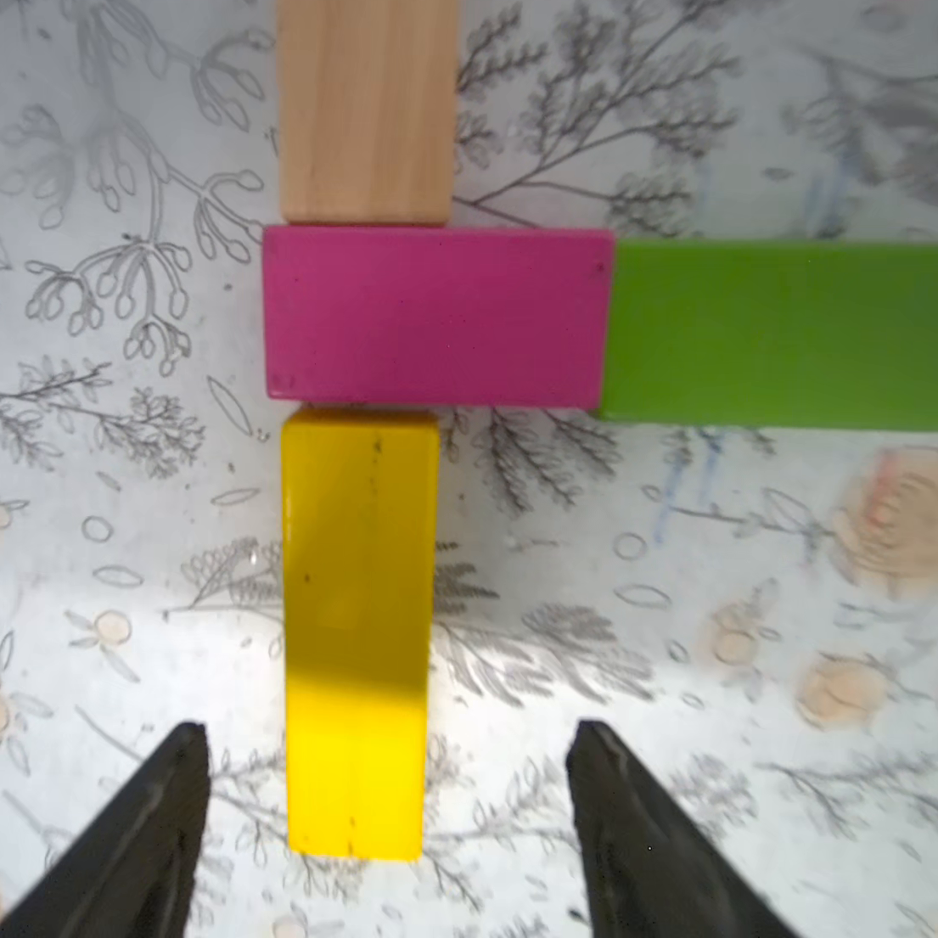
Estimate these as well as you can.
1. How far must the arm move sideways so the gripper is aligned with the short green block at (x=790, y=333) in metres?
Right: 0.067 metres.
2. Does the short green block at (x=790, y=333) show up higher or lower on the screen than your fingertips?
Higher.
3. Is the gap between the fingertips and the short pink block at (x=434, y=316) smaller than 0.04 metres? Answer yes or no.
No.
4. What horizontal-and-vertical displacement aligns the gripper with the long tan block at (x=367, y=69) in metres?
Left: 0.005 metres and up: 0.095 metres.
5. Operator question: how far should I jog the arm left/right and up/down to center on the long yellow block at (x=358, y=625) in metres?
Left: 0.007 metres and up: 0.004 metres.
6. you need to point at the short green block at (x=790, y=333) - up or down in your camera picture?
Up.
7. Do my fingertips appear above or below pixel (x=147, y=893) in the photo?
Above.
